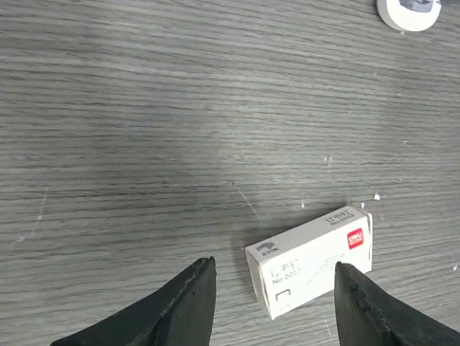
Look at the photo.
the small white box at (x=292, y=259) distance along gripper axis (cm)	1.4
